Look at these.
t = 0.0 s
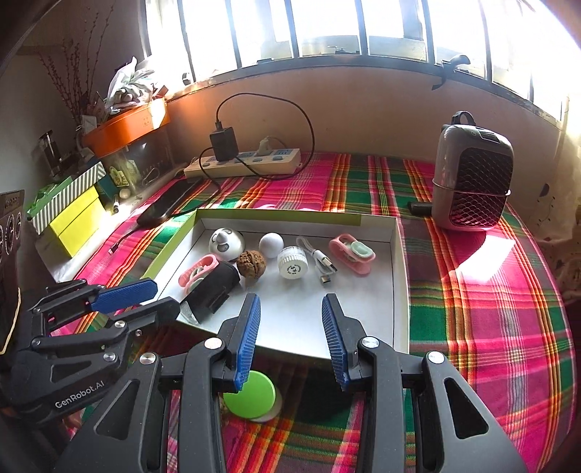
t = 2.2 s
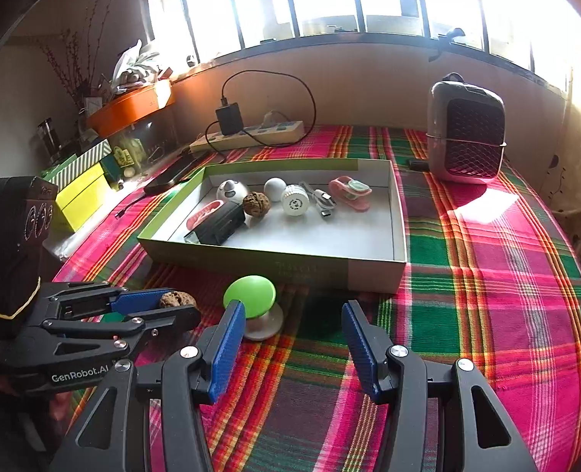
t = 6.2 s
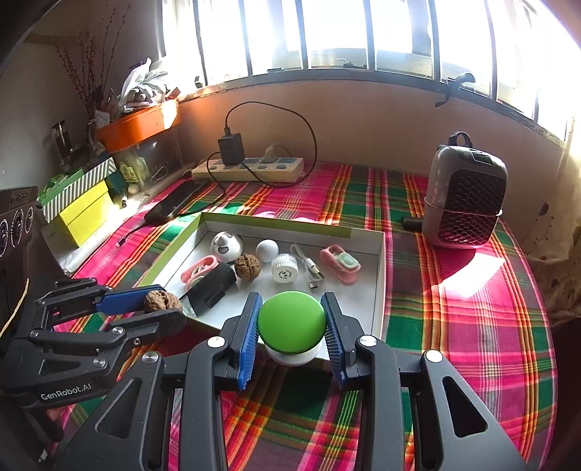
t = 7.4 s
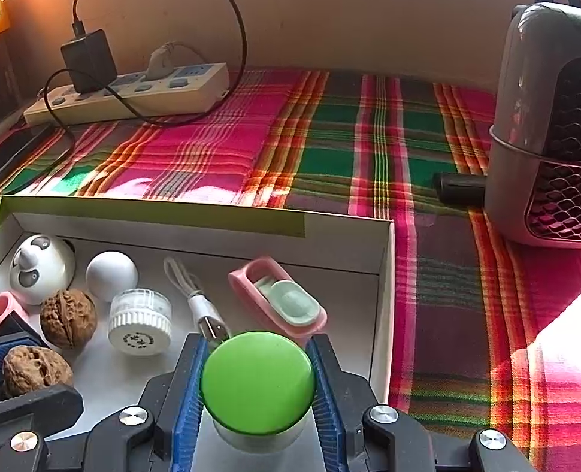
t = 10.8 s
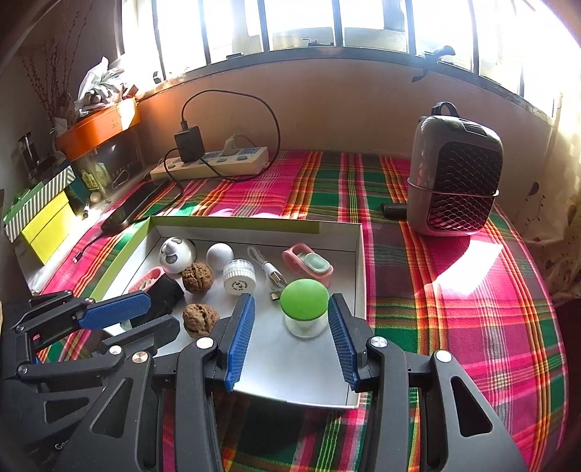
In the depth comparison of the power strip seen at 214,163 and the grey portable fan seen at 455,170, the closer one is the grey portable fan.
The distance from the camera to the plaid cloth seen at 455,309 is 15 cm.
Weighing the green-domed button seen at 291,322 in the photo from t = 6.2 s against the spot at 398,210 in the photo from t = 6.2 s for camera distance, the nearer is the green-domed button seen at 291,322 in the photo from t = 6.2 s.
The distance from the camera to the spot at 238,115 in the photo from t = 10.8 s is 43 cm.
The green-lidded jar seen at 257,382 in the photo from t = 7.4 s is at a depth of 10 cm.
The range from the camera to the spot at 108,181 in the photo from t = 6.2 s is 48 cm.
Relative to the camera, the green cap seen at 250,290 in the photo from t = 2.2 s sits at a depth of 14 cm.
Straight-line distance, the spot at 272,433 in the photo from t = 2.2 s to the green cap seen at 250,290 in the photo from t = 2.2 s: 9 cm.
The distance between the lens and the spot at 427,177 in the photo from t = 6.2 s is 41 cm.
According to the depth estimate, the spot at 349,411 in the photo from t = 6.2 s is 13 cm from the camera.
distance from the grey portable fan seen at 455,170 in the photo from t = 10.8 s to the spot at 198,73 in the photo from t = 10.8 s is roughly 52 cm
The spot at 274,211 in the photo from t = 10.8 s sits 28 cm from the camera.
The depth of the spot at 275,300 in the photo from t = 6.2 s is 11 cm.
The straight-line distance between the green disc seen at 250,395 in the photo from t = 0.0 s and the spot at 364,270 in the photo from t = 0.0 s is 15 cm.
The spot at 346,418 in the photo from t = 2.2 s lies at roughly 10 cm from the camera.
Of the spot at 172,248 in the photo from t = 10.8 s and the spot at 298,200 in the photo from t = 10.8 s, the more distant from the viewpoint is the spot at 298,200 in the photo from t = 10.8 s.
